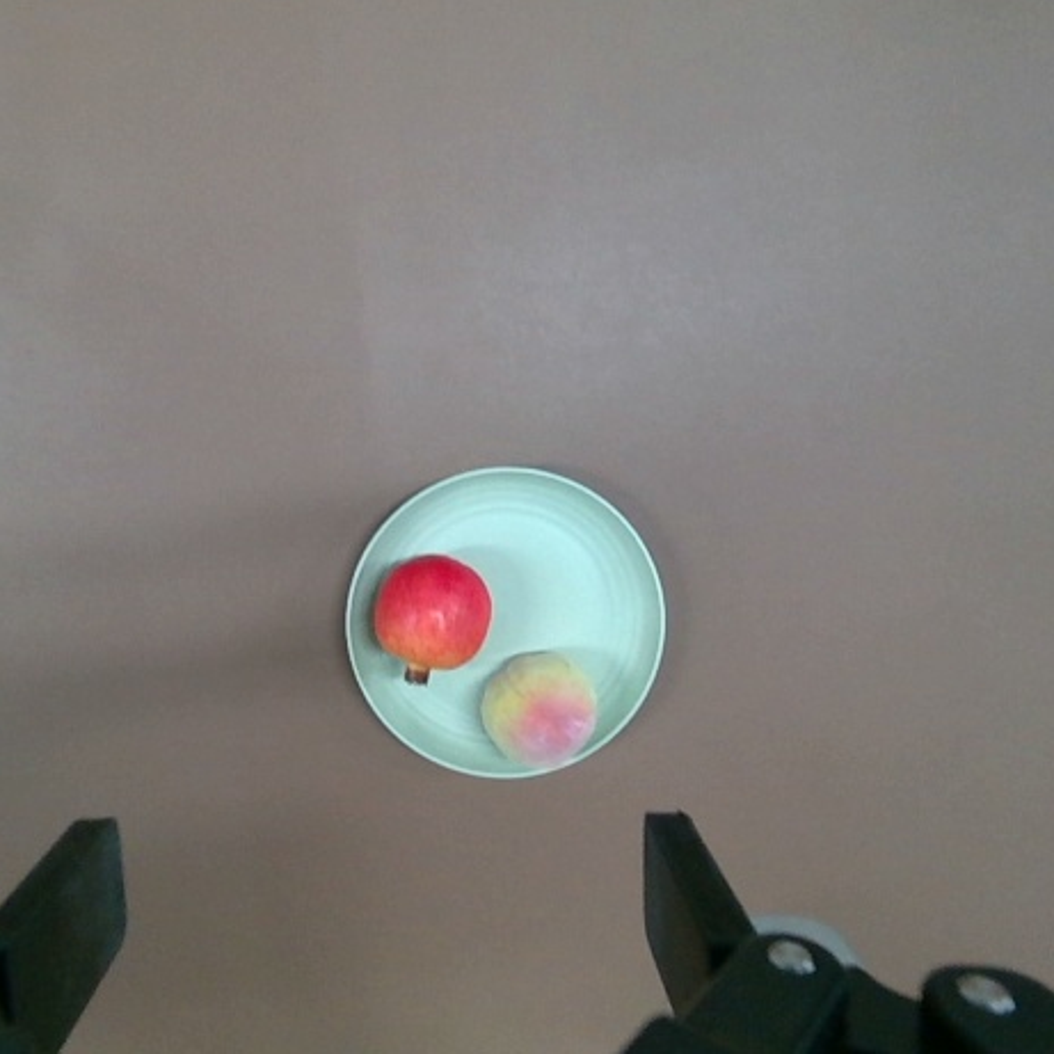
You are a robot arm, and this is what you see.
width check, the red fruit vs 6 inches: is it wider
Return JSON. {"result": false}
Depth reading at the green plate (inches)? Return JSON. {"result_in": 25}
distance the green plate located at x=570, y=575 and the red fruit located at x=433, y=607
Use inches. Return JSON. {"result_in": 5}
What's the distance from my viewpoint to the red fruit (inches)? Return JSON. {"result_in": 22}
